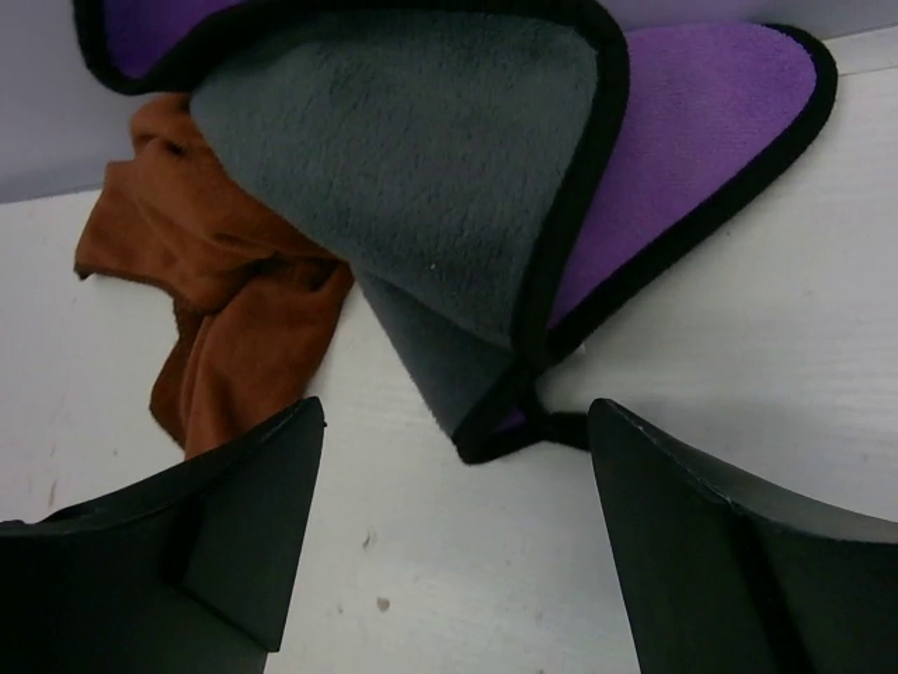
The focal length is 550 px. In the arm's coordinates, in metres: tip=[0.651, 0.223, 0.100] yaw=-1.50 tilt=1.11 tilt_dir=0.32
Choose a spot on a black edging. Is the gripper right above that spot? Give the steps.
Black edging: pixel (474, 438)
Going straight down, the gripper lands at: (533, 420)
Error right in the image ≈ -0.017 m
Error up in the image ≈ -0.007 m
Image right, in the arm's axes = (cos(yaw), sin(yaw)) = (cos(-1.50), sin(-1.50)) = (0.071, -0.997)
Image up, in the arm's axes = (-sin(yaw), cos(yaw)) = (0.997, 0.071)
Move = error right * image right + error up * image up = -0.017 * (0.071, -0.997) + (-0.007) * (0.997, 0.071) = (-0.008, 0.016) m
New position = tip + move = (0.651, 0.223) + (-0.008, 0.016) = (0.643, 0.239) m
Length of the move = sqrt((-0.008)^2 + 0.016^2) = 0.018 m
Lined up (within 0.02 m)? 0.018 < 0.02, so yes
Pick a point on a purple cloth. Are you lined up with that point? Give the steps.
Purple cloth: pixel (719, 90)
Going straight down, the gripper lands at: (533, 420)
Error right in the image ≈ 0.073 m
Error up in the image ≈ 0.107 m
Image right, in the arm's axes = (cos(yaw), sin(yaw)) = (cos(-1.50), sin(-1.50)) = (0.071, -0.997)
Image up, in the arm's axes = (-sin(yaw), cos(yaw)) = (0.997, 0.071)
Move = error right * image right + error up * image up = 0.073 * (0.071, -0.997) + 0.107 * (0.997, 0.071) = (0.112, -0.065) m
New position = tip + move = (0.651, 0.223) + (0.112, -0.065) = (0.763, 0.158) m
Length of the move = sqrt(0.112^2 + (-0.065)^2) = 0.129 m
Lined up (within 0.02 m)? 0.129 >= 0.02, so no
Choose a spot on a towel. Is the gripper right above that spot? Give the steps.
Towel: pixel (257, 291)
Going straight down, the gripper lands at: (533, 420)
Error right in the image ≈ -0.121 m
Error up in the image ≈ 0.059 m
Image right, in the arm's axes = (cos(yaw), sin(yaw)) = (cos(-1.50), sin(-1.50)) = (0.071, -0.997)
Image up, in the arm's axes = (-sin(yaw), cos(yaw)) = (0.997, 0.071)
Move = error right * image right + error up * image up = -0.121 * (0.071, -0.997) + 0.059 * (0.997, 0.071) = (0.050, 0.125) m
New position = tip + move = (0.651, 0.223) + (0.050, 0.125) = (0.701, 0.348) m
Length of the move = sqrt(0.050^2 + 0.125^2) = 0.135 m
Lined up (within 0.02 m)? 0.135 >= 0.02, so no
